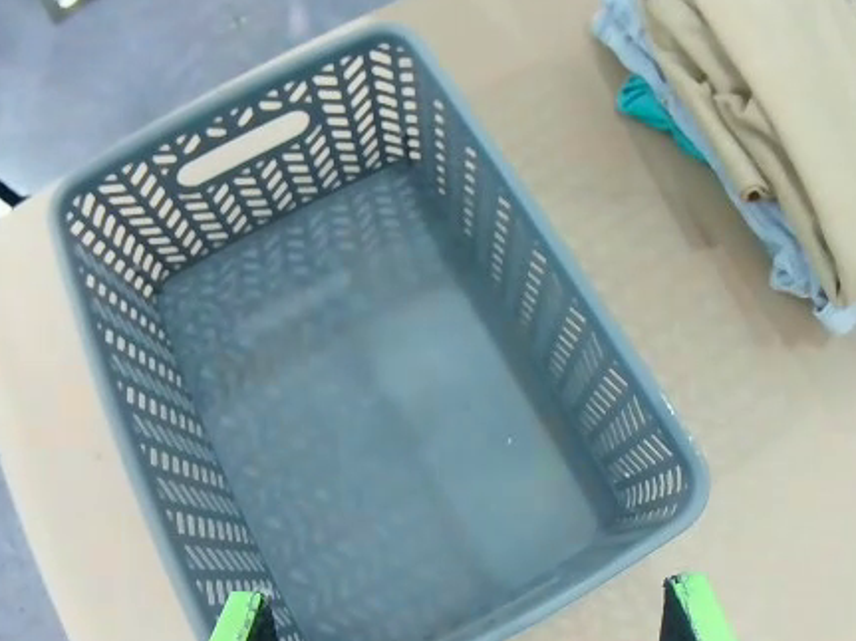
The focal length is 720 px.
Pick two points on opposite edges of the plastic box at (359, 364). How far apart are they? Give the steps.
Physical span ~ 22.1 cm
Edges: (138, 494), (560, 248)
Span in pixels = sqrt((560 - 138)**2 + (494 - 248)**2) = 488 px
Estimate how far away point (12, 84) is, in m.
1.662
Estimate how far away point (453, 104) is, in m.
0.354
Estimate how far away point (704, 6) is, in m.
0.390
